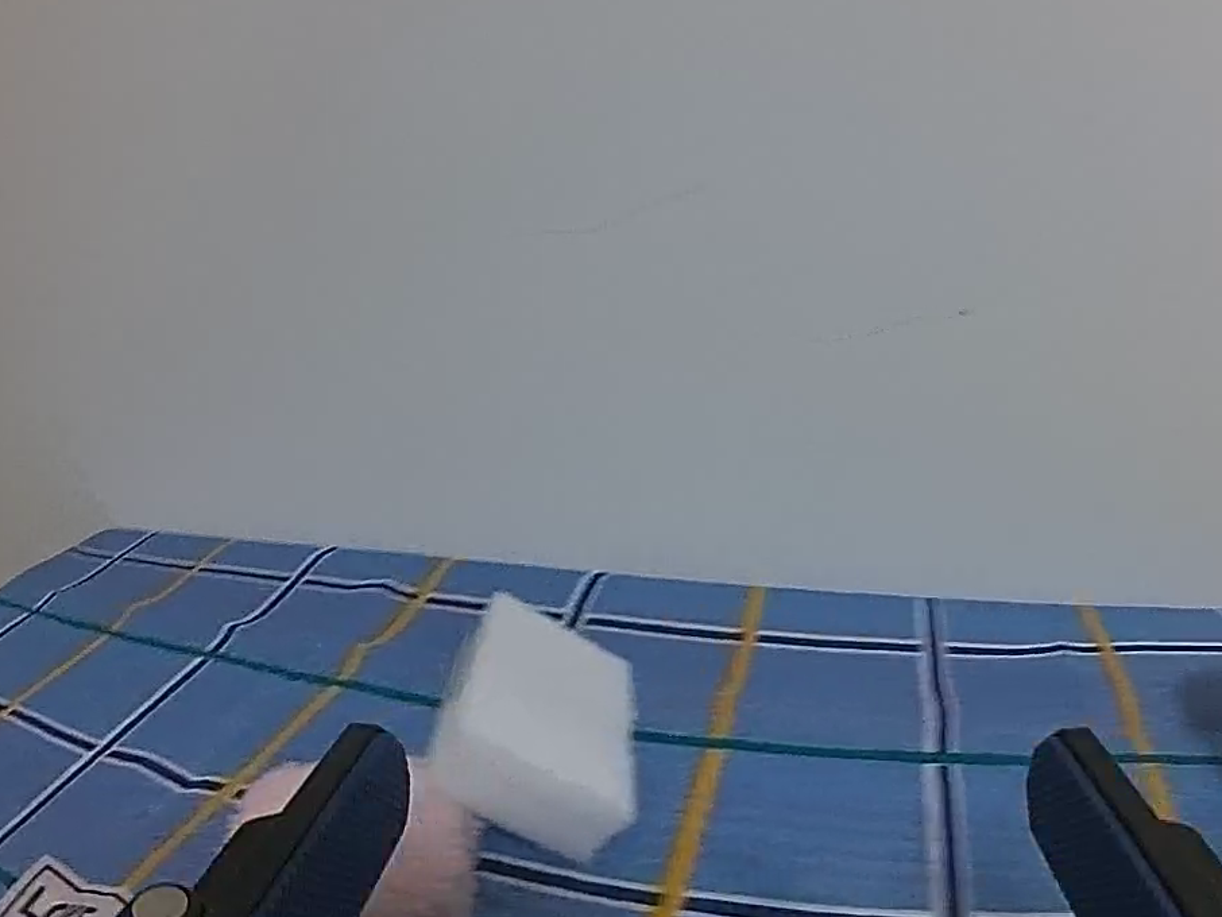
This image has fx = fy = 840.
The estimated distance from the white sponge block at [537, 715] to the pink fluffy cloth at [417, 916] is 71 millimetres.
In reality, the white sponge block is 57 millimetres wide.
